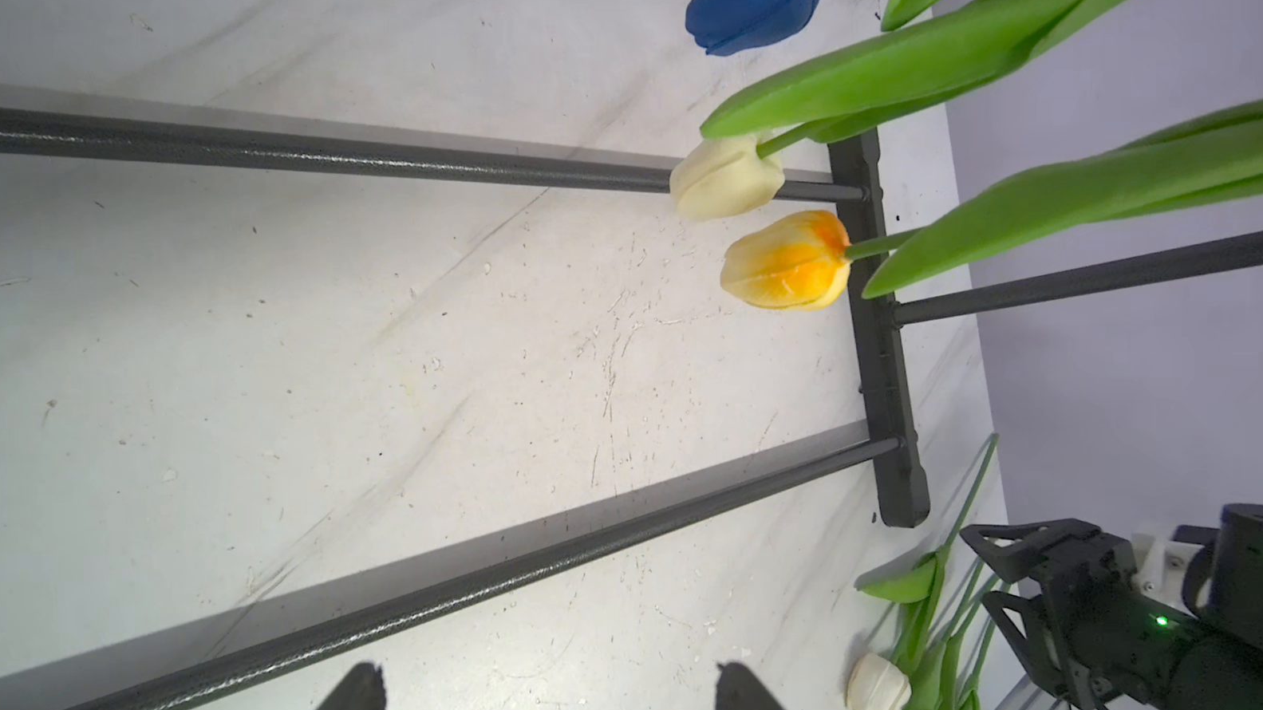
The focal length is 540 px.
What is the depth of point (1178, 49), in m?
0.46
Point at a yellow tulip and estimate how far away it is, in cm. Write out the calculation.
Position in the image: (784, 248)
Opposite edges: (785, 218), (785, 309)
Span in the image = 309 - 218 = 91 px
Physical span ~ 2.7 cm
Depth = focal length * physical span / span in the image = 540 * 2.7 / 91 = 16.0 cm
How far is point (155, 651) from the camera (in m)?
0.20
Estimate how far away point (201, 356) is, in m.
0.21
